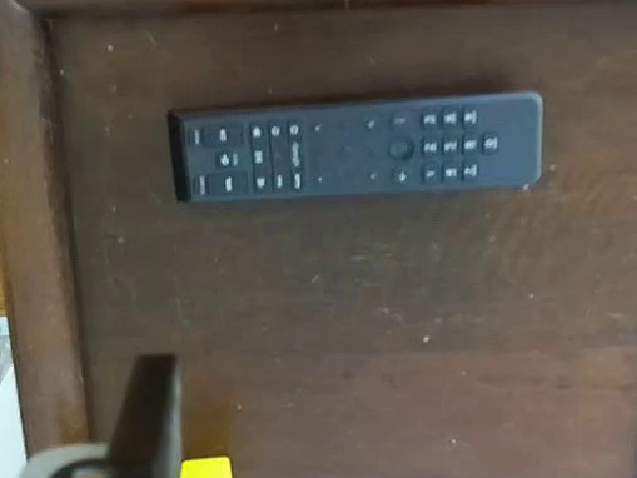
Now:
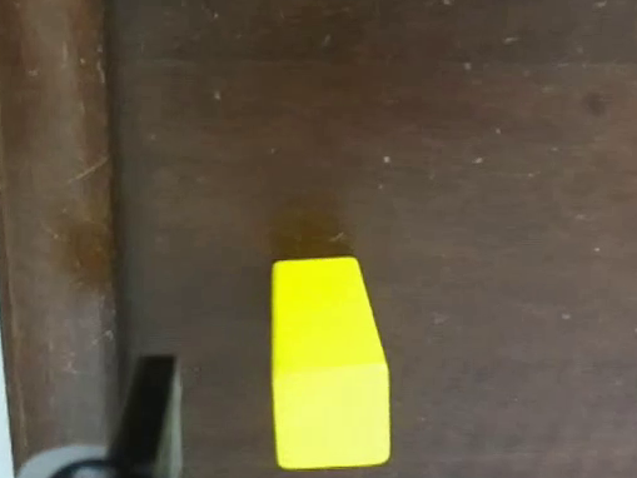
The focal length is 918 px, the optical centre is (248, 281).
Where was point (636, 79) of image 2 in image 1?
[367, 362]
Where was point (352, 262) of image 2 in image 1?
[225, 459]
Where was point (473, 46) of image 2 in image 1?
[279, 350]
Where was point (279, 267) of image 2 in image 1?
[186, 466]
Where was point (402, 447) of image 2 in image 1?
out of view
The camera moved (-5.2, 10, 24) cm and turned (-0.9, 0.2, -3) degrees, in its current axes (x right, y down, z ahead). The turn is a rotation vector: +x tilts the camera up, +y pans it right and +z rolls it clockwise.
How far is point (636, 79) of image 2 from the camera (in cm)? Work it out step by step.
Match in image 1: (367, 362)
Lens distortion: small
Corrected for the turn = (367, 362) rotated by (0.9, -0.2, 3) degrees = (360, 353)
Disparity in x = 360 - 636 = -276 px
Pixels from centre = 360 - 248 = 112 px
Depth = (focal length * move right - pixels from centre * move ahead) / disparity = (918 * (-5.2) - 112 * 24) / (-276) = (-4773.6 - 2688) / (-276) = -7461.6 / (-276) = 27.0 cm
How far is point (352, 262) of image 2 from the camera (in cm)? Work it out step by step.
Match in image 1: (225, 459)
Lens distortion: small
Corrected for the turn = (225, 459) rotated by (0.9, -0.2, 3) degrees = (213, 443)
Disparity in y = 443 - 262 = 181 px
Pixels from centre = 443 - 281 = 162 px
Depth = (focal length * move down - pixels from centre * move ahead) / disparity = (918 * 10 - 162 * 24) / 181 = (9180 - 3888) / 181 = 5292 / 181 = 29.2 cm
